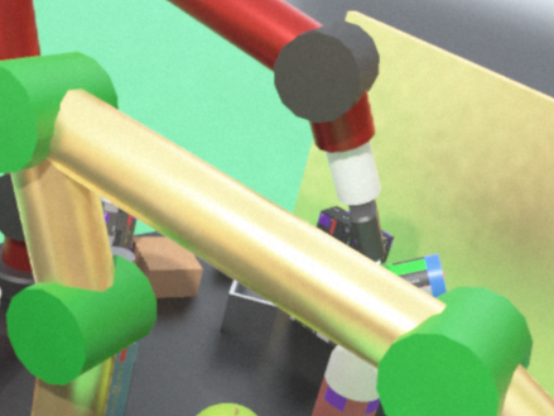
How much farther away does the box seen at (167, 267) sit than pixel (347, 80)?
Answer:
36.3 cm
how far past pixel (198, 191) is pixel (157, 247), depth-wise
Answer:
54.8 cm
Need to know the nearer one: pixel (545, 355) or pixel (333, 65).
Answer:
Pixel (333, 65)
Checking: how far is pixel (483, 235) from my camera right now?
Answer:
121.9 cm
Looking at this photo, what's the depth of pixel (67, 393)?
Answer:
66.9 cm
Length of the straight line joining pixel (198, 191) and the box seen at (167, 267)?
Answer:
52.0 cm
